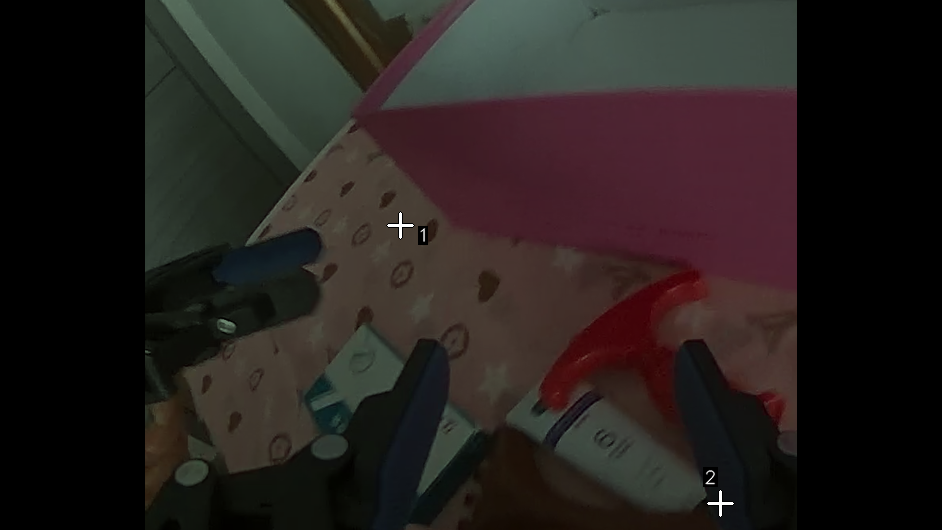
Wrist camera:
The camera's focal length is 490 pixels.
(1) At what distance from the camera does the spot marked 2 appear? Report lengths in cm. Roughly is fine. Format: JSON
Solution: {"result_cm": 7}
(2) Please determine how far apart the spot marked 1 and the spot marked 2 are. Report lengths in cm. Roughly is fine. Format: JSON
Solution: {"result_cm": 32}
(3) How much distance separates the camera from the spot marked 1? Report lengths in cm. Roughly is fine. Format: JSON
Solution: {"result_cm": 37}
